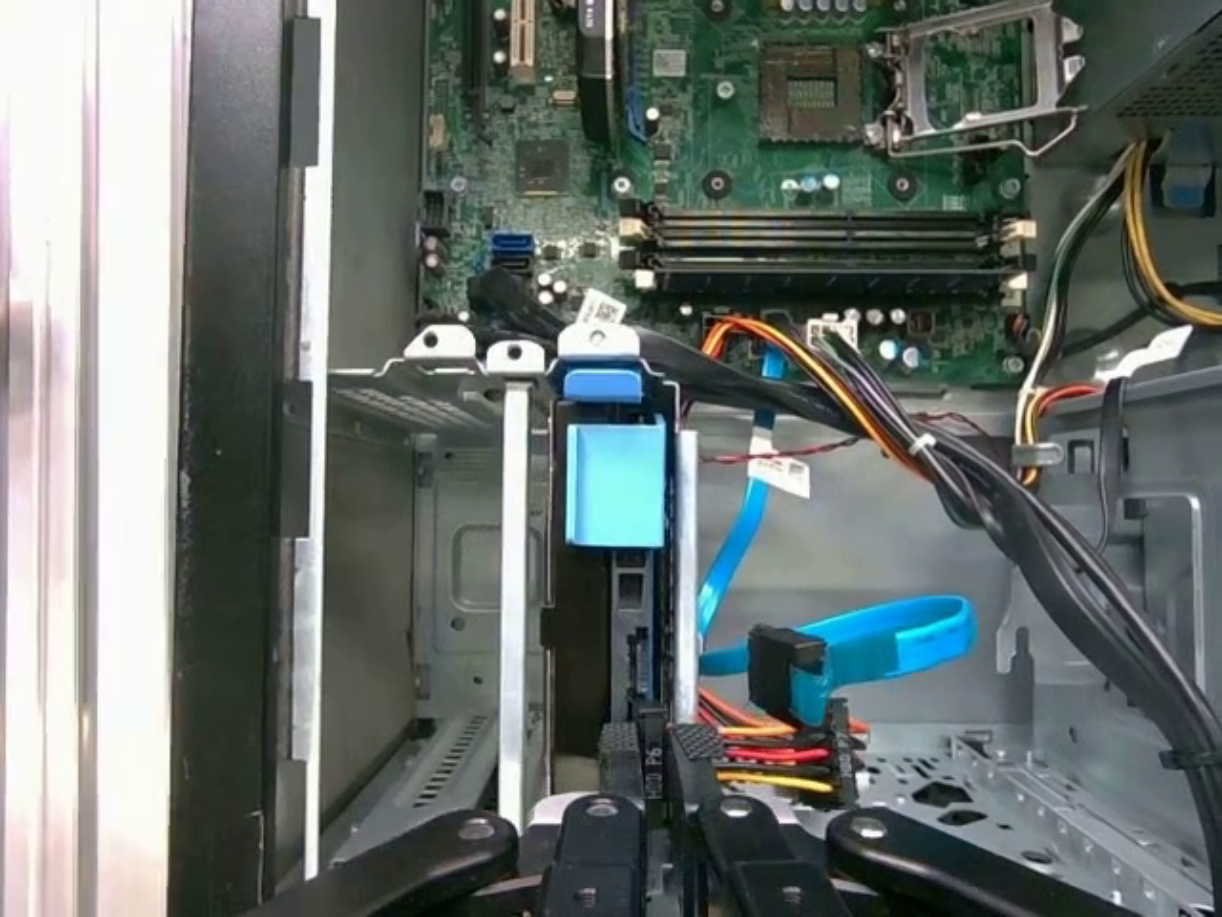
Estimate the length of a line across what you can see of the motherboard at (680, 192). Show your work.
Physical size: about 24.0 cm
Endpoints: (424, 192), (1024, 192)
Apparent size = 1024 - 424 = 600 px
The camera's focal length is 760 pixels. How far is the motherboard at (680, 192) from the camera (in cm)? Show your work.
Distance = focal length * physical size / apparent size = 760 * 24.0 / 600 = 30.4 cm
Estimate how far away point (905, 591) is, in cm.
31.7
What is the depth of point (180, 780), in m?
0.144
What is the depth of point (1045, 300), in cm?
29.9
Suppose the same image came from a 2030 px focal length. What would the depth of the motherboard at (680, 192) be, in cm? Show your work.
Distance = focal length * physical size / apparent size = 2030 * 24.0 / 600 = 81.2 cm
